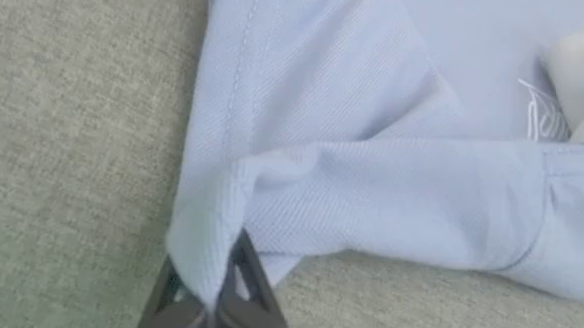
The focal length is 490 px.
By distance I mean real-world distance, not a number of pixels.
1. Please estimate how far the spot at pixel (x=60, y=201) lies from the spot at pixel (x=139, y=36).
approx. 5.4 centimeters
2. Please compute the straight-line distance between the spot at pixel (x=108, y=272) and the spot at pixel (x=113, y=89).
approx. 4.8 centimeters
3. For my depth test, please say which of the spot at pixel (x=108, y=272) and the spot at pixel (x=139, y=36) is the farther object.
the spot at pixel (x=139, y=36)
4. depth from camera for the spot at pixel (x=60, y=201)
approx. 11.0 centimeters
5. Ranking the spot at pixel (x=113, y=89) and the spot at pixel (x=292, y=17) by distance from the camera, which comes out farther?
the spot at pixel (x=292, y=17)
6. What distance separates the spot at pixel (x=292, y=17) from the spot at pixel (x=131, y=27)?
approx. 5.0 centimeters
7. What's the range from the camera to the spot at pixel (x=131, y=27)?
approx. 13.8 centimeters
